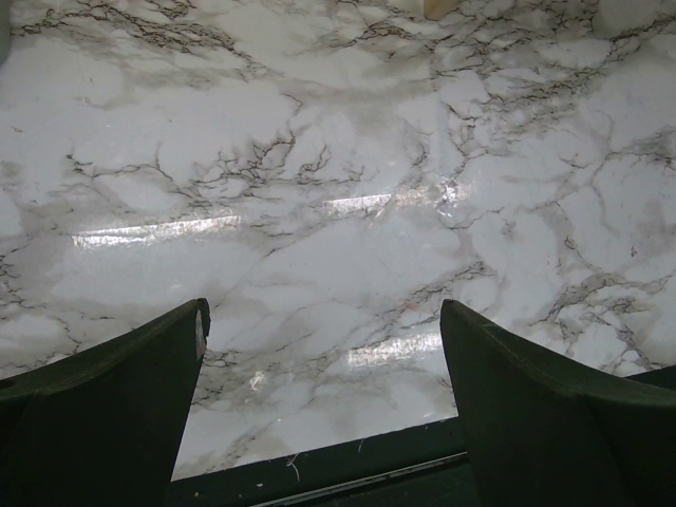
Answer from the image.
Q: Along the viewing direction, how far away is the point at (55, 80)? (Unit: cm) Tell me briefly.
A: 26.5cm from the camera.
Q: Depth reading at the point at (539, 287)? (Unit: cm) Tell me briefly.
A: I'd say 34.5cm.
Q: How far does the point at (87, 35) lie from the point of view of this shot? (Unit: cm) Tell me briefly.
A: Roughly 27.0cm.
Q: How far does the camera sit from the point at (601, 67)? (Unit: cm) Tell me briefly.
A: Its depth is about 36.8cm.
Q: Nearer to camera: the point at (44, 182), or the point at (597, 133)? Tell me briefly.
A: The point at (44, 182) is nearer.
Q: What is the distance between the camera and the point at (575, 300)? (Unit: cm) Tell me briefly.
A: 35.3cm, roughly.
